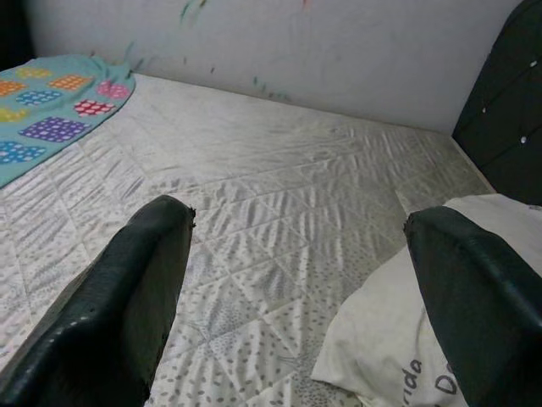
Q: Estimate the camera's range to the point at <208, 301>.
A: ~57 centimetres
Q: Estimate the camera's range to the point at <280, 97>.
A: ~146 centimetres
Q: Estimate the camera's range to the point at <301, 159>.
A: ~104 centimetres
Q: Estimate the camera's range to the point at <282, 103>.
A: ~142 centimetres
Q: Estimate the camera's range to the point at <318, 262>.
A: ~69 centimetres
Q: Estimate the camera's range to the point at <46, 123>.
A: ~98 centimetres
